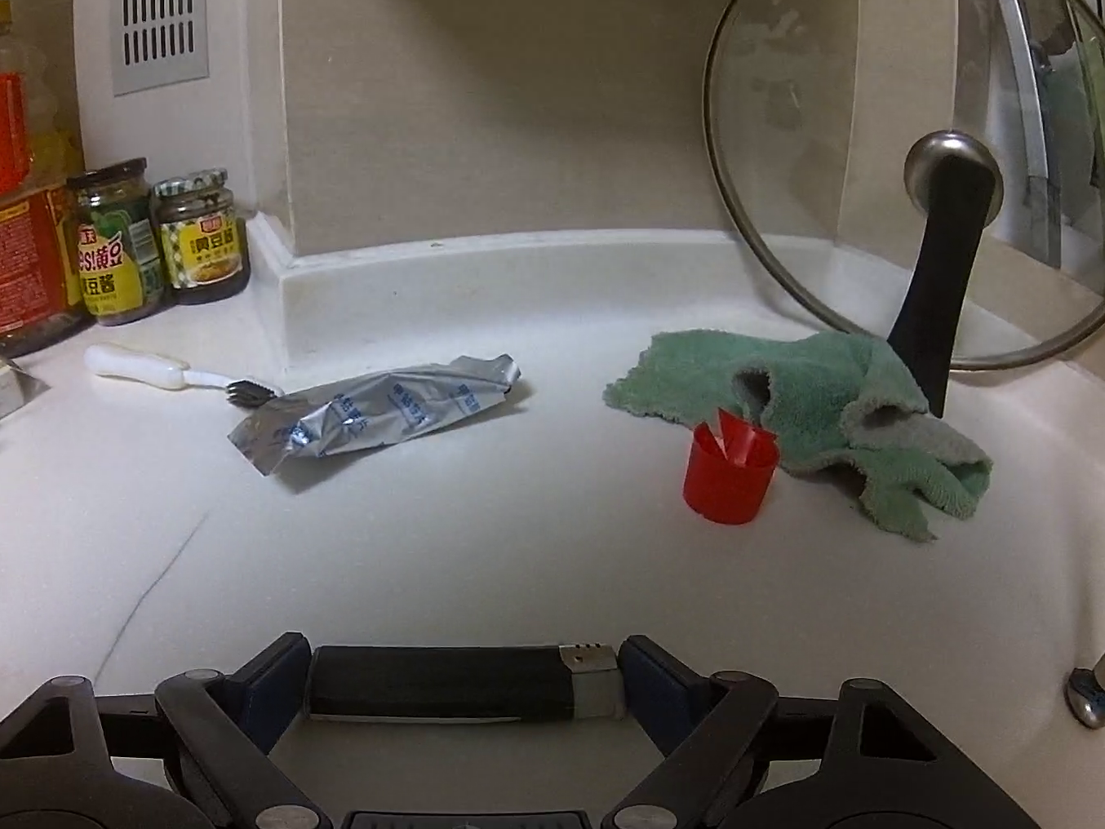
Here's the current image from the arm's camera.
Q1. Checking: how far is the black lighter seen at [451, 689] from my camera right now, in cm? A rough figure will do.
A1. 15 centimeters

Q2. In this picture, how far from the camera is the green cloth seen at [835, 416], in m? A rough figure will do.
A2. 0.25 meters

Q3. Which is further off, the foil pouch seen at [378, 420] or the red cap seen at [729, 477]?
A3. the foil pouch

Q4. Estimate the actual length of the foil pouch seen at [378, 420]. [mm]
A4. 133 millimeters

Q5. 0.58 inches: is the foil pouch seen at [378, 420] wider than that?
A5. yes

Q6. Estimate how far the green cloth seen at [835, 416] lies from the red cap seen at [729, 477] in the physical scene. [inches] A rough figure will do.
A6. 3 inches

